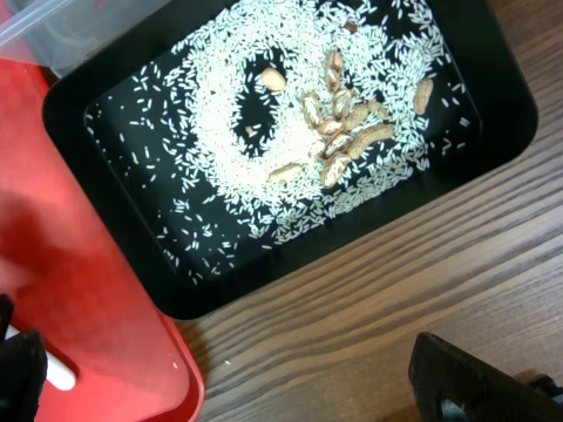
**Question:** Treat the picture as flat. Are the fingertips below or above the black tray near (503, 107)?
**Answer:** below

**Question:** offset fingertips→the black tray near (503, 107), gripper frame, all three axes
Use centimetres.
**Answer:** right by 17.4 centimeters, up by 3.2 centimeters and forward by 17.3 centimeters

